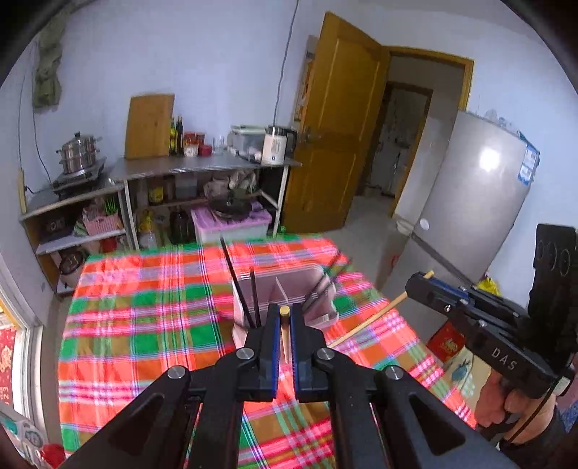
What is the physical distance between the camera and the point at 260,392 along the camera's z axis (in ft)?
0.222

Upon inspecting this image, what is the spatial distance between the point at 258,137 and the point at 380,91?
4.054 feet

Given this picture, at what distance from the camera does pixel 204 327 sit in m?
0.376

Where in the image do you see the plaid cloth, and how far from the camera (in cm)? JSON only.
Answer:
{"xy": [145, 325], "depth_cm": 34.5}

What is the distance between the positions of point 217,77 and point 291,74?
606 mm

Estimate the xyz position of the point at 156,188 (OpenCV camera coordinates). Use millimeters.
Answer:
(-875, -432, 1273)

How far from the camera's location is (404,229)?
2594 millimetres

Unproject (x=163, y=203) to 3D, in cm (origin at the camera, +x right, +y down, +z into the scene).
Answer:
(-86.0, -34.0, 135.2)

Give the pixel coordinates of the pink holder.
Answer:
[289,296]

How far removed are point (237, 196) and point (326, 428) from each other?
1.557m

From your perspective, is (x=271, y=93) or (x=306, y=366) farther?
(x=271, y=93)

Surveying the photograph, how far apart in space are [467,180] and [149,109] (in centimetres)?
187.3

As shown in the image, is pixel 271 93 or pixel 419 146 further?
pixel 419 146

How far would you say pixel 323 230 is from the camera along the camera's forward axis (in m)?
2.204

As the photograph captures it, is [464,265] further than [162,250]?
Yes

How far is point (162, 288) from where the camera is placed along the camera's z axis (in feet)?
1.421

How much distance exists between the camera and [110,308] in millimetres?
347

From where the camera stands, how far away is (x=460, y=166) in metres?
0.782

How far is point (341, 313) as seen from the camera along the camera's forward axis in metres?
0.471

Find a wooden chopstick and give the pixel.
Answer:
(285, 339)
